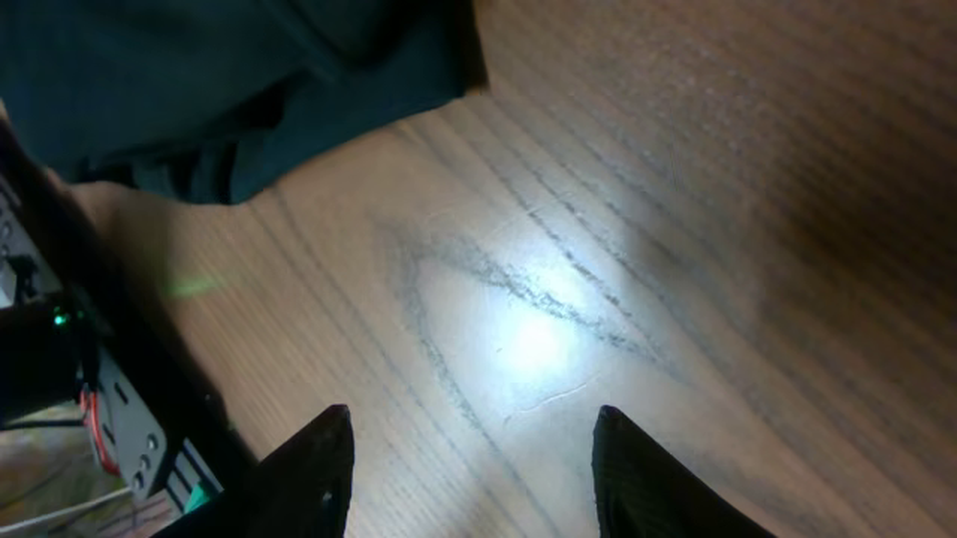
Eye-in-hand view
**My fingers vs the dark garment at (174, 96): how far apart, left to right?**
Left: 4.4 inches.

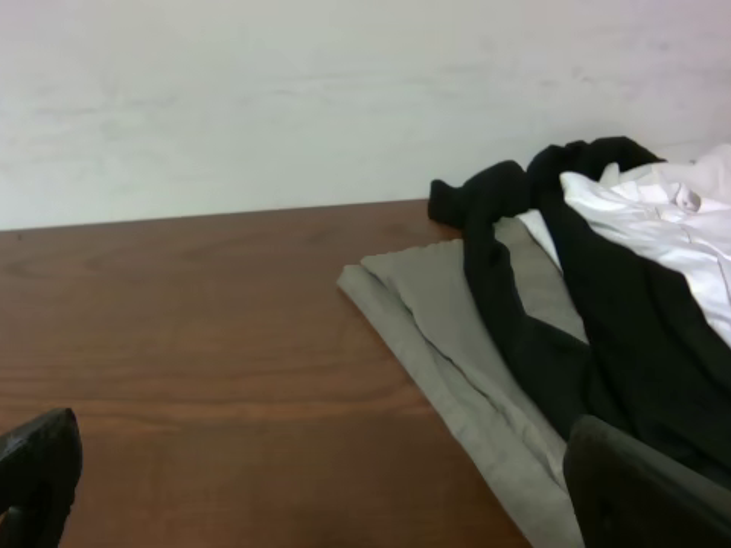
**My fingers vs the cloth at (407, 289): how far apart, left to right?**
Right: 2.7 inches.

